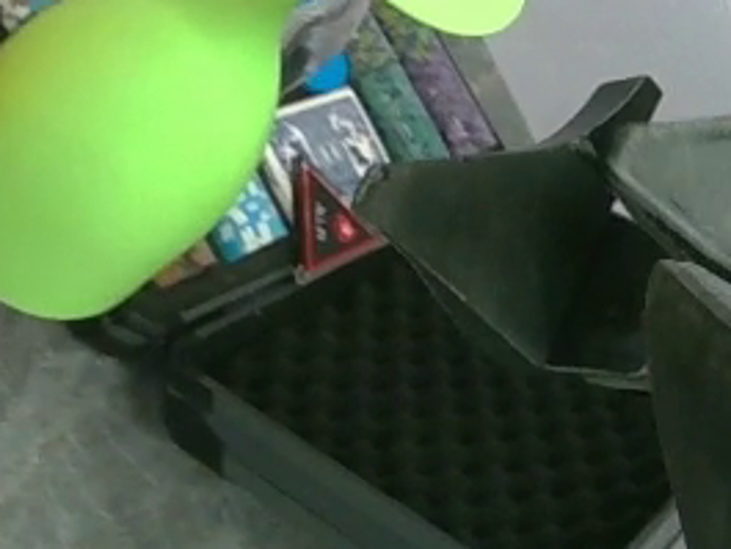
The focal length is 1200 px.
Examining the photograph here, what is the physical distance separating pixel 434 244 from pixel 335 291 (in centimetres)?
29.1

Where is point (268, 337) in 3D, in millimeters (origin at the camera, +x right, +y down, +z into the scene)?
(-46, 29, 569)

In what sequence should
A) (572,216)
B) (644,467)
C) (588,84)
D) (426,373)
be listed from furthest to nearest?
(588,84), (426,373), (644,467), (572,216)

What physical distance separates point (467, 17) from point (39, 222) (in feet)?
0.431

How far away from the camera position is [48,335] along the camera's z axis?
0.552 metres

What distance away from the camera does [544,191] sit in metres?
0.341

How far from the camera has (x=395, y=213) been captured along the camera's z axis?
0.313m

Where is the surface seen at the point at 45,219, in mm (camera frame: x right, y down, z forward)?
(-85, -15, 313)

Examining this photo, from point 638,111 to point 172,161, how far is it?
0.151 metres

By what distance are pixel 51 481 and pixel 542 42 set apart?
21.69 inches

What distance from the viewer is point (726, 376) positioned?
123 mm

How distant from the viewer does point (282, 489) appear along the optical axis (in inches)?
19.70

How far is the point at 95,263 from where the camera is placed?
1.061 feet

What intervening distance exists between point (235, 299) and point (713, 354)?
44.6 centimetres

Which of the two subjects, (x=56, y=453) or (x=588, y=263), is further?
(x=56, y=453)

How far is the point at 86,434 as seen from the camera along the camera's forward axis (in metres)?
0.545

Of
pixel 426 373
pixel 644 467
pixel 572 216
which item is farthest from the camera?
pixel 426 373

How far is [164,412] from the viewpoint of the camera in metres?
0.527

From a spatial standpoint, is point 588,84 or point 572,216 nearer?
point 572,216

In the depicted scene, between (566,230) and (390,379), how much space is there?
238 mm

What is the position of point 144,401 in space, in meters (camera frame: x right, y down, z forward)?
(-0.106, 0.060, 0.574)

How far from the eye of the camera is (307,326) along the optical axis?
58.8cm
